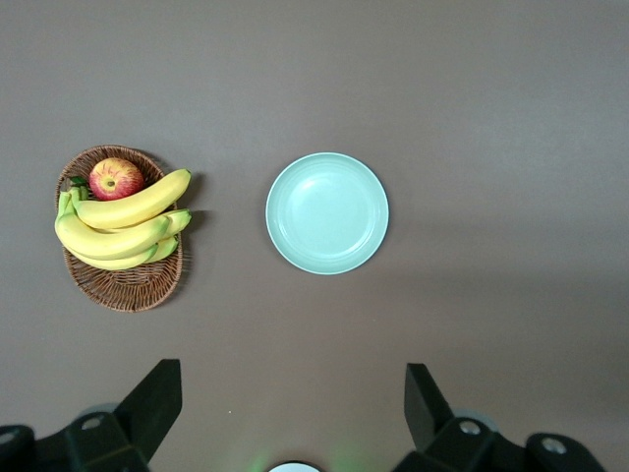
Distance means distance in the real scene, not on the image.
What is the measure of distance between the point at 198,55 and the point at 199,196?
0.225 meters

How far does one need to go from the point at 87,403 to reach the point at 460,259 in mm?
744

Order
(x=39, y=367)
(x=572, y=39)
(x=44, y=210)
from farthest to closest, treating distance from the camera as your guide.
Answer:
(x=39, y=367)
(x=44, y=210)
(x=572, y=39)

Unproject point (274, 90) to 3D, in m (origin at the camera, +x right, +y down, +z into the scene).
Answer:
(-0.069, -0.240, 0.610)

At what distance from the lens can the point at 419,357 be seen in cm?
67.9

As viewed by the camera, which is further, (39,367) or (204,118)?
(39,367)

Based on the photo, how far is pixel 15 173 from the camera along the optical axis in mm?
651

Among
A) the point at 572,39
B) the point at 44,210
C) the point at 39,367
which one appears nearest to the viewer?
the point at 572,39

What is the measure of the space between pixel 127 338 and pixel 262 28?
58.9 cm

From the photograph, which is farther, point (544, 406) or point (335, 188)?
point (544, 406)

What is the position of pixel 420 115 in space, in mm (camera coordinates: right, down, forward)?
(164, -200, 608)

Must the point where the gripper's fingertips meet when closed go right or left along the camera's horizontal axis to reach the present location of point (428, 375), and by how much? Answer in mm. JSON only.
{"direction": "right", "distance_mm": 50}

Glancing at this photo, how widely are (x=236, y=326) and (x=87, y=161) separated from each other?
0.369m

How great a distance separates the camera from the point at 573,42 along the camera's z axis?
58.0 cm

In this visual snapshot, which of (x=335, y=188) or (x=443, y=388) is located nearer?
(x=335, y=188)

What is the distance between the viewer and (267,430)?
28.32 inches

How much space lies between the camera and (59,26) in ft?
1.986

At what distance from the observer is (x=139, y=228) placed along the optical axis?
565 mm

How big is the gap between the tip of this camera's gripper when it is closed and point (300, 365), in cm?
55.4

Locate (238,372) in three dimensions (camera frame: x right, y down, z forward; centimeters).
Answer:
(-14.6, 24.3, 70.1)

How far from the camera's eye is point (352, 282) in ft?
2.168

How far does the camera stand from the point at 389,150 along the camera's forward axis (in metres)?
0.619

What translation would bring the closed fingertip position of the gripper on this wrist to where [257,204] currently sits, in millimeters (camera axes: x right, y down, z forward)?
(-90, -123, 480)

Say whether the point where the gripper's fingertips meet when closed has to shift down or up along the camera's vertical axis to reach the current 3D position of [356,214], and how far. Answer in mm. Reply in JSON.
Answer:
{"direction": "up", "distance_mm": 104}

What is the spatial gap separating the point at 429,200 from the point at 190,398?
1.864 feet

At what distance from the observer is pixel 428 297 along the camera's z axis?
2.162 feet
